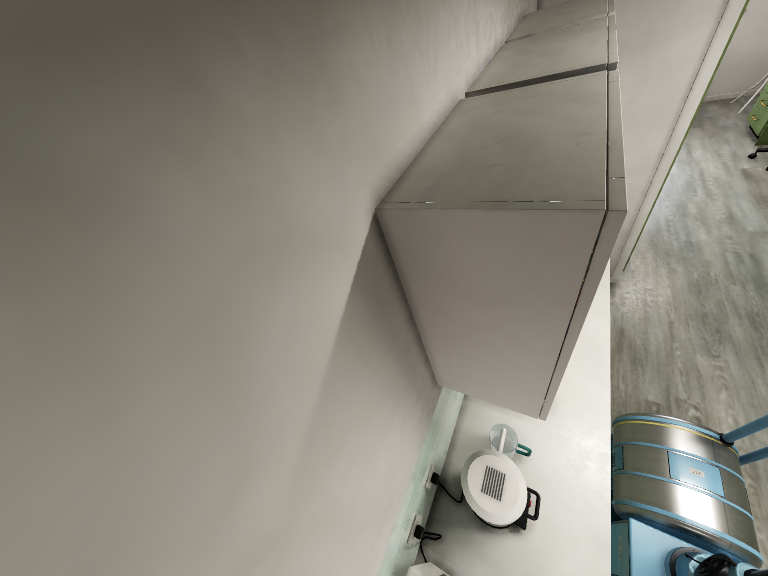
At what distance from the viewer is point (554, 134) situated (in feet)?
1.469

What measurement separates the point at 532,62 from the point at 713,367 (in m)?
2.536

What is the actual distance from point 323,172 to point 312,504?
505mm

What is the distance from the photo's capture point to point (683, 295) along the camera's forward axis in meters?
2.296

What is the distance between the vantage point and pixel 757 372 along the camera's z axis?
1.822m

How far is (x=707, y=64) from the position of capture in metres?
1.404

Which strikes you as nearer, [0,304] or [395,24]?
[0,304]

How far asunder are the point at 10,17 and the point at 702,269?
3771 mm

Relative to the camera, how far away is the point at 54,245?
0.168m

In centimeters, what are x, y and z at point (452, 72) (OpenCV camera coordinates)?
(16.5, -52.0, 65.2)

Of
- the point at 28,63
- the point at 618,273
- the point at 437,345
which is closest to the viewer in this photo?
the point at 28,63

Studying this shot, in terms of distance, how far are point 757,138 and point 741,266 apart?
2357 mm

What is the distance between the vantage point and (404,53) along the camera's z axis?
464mm

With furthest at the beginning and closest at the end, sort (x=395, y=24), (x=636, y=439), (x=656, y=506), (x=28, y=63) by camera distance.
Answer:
1. (x=636, y=439)
2. (x=656, y=506)
3. (x=395, y=24)
4. (x=28, y=63)

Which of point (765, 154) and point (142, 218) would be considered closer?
point (142, 218)

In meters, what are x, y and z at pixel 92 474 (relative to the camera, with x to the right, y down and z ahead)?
(-0.215, 0.137, 0.199)

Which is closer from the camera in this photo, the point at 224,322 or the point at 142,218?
the point at 142,218

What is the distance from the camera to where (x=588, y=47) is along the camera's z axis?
2.280 feet

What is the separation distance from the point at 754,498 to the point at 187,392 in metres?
2.732

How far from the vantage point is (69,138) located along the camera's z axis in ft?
0.545

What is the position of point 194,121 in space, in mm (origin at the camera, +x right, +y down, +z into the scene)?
(-154, -136, 220)

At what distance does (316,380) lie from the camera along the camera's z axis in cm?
39.7

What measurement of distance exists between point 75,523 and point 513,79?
1.032 m
